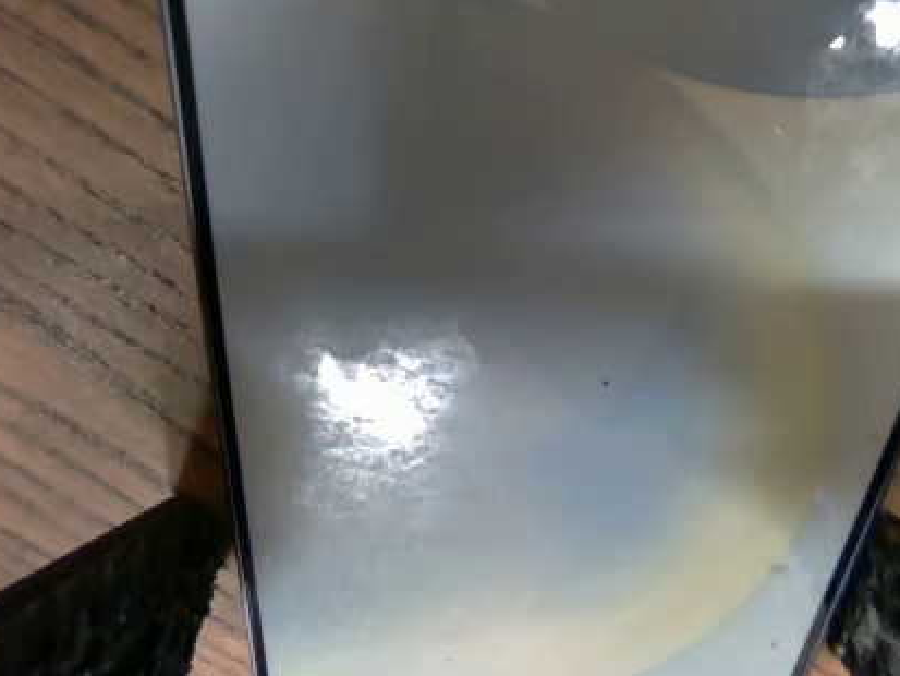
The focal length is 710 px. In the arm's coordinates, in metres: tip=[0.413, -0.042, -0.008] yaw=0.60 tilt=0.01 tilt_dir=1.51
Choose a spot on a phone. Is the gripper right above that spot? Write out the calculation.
Phone: pixel (606, 134)
Where the gripper would land: (522, 537)
Gap right in the picture ~ 0.008 m
Gap up in the picture ~ 0.055 m
Picture right, in the arm's axes = (cos(yaw), sin(yaw)) = (cos(0.60), sin(0.60)) = (0.825, 0.565)
Picture up, in the arm's axes = (-sin(yaw), cos(yaw)) = (-0.565, 0.825)
Move = gap right * picture right + gap up * picture up = 0.008 * (0.825, 0.565) + 0.055 * (-0.565, 0.825) = (-0.024, 0.050) m
Goal = tip + move = (0.413, -0.042) + (-0.024, 0.050) = (0.389, 0.008) m
Distance to move = sqrt((-0.024)**2 + 0.050**2) = 0.055 m
Lined up (within 0.02 m)? 0.055 >= 0.02, so no
